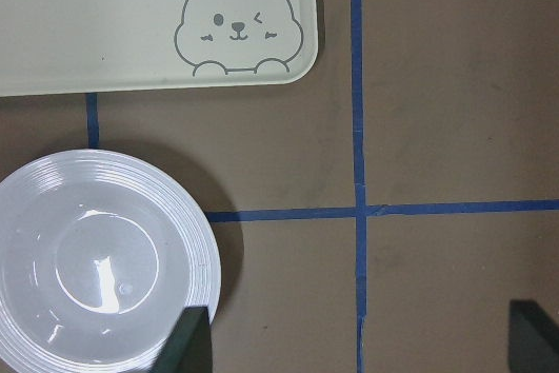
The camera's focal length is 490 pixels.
how far ahead of the gripper tips is the plate @ <99, 248> along its axis
(in millimetres)
285 mm.

Work out how far left or right the plate @ <99, 248> is from the claw. (in millimetres)
217 mm to the left.

